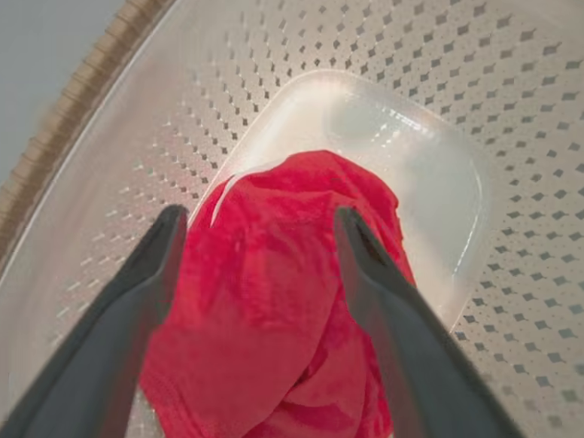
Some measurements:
Q: Which is nearer to us in this shot, the basket at (558, 165) or the surface at (509, 239)?
A: The basket at (558, 165).
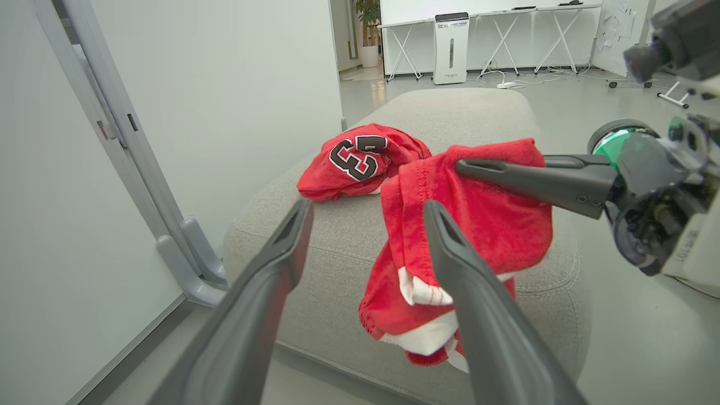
Q: Which is nearer to us in this shot, the garment at (483, 214) or the surface at (552, 86)?
A: The garment at (483, 214).
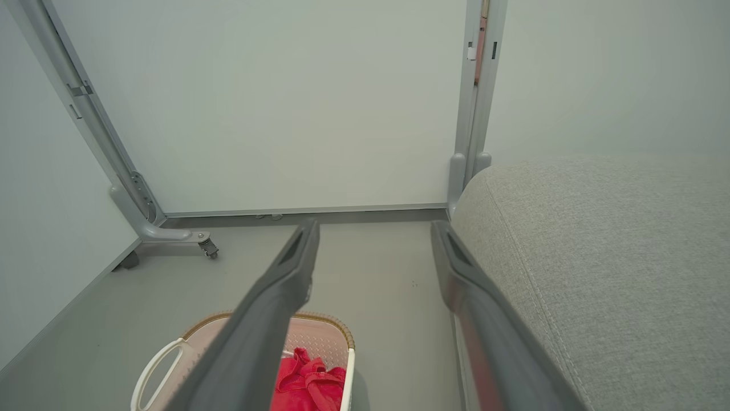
Q: Which is nearer to us in this shot, the surface at (190, 79) or the seat at (604, 257)?
A: The seat at (604, 257).
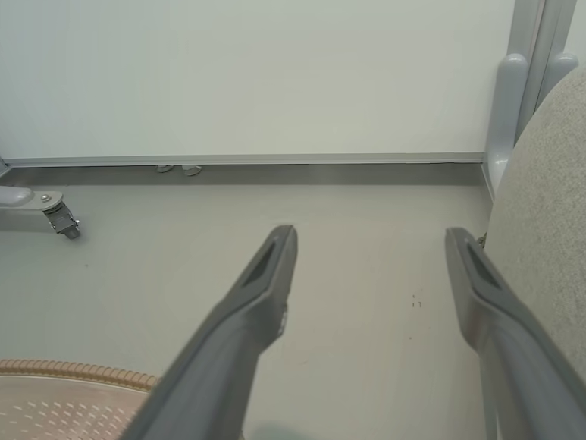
Q: Which is nearer to us in this shot, the surface at (399, 17) or the surface at (136, 67)?
A: The surface at (399, 17).
